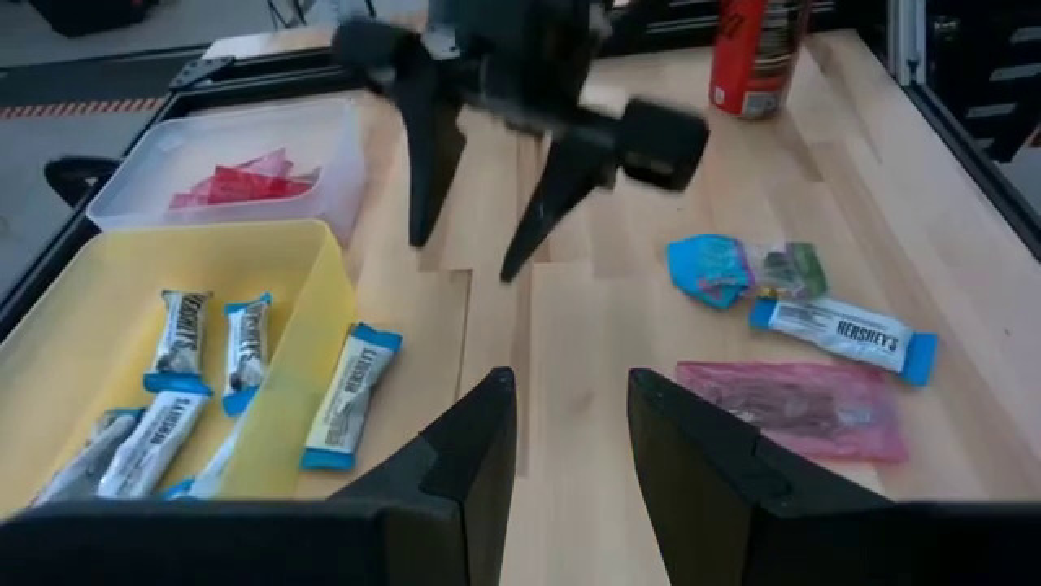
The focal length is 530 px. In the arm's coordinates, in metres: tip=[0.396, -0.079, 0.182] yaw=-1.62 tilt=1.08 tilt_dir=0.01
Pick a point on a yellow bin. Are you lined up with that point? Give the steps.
Yellow bin: pixel (77, 350)
Spot straight below the gripper: below the picture
Error right in the picture ≈ -0.337 m
Error up in the picture ≈ 0.152 m
Picture right, in the arm's axes = (cos(yaw), sin(yaw)) = (cos(-1.62), sin(-1.62)) = (-0.049, -0.999)
Picture up, in the arm's axes = (-sin(yaw), cos(yaw)) = (0.999, -0.049)
Move = error right × picture right + error up × picture up = -0.337 × (-0.049, -0.999) + 0.152 × (0.999, -0.049) = (0.168, 0.329) m
Goal = tip + move = (0.396, -0.079) + (0.168, 0.329) = (0.564, 0.250) m
Length of the move = √(0.168² + 0.329²) = 0.369 m
Lined up (within 0.02 m)? 0.369 ≥ 0.02, so no
